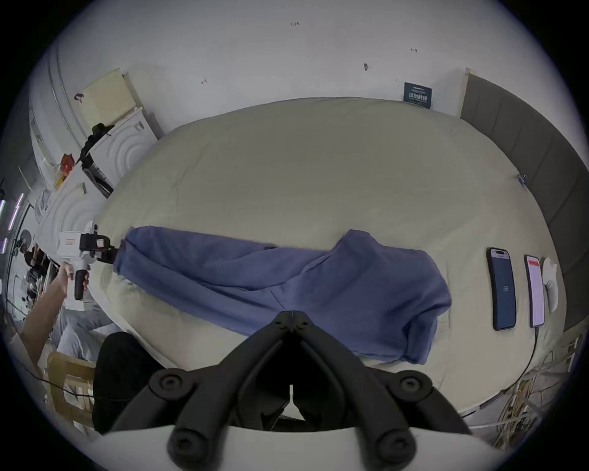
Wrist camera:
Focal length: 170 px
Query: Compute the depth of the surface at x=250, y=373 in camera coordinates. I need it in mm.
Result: 47 millimeters
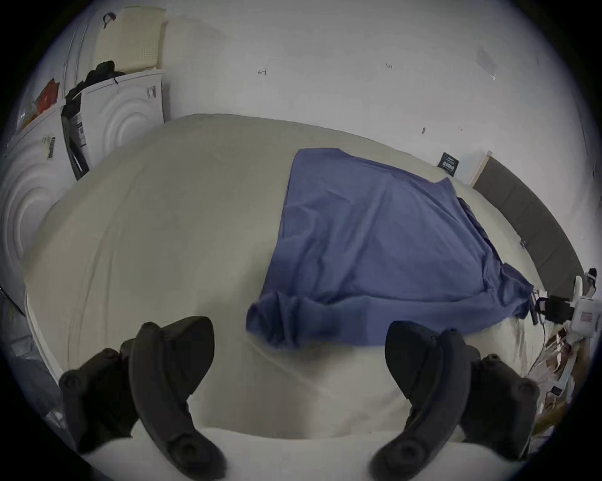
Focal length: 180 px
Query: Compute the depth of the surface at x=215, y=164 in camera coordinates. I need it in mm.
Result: 322 millimeters
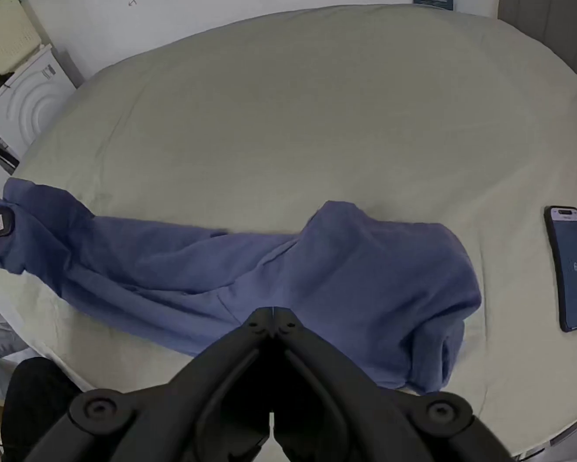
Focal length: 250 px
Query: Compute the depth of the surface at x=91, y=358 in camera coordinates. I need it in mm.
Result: 221 millimeters
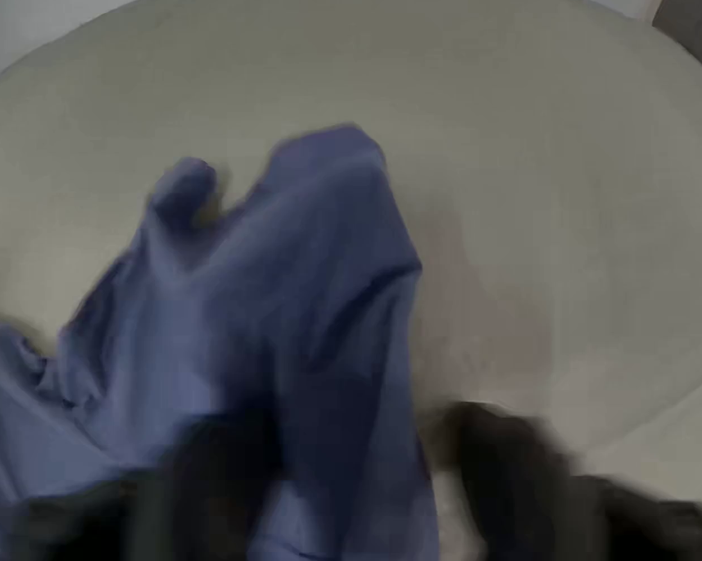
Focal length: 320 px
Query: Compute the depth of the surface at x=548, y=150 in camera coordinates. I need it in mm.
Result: 150 millimeters
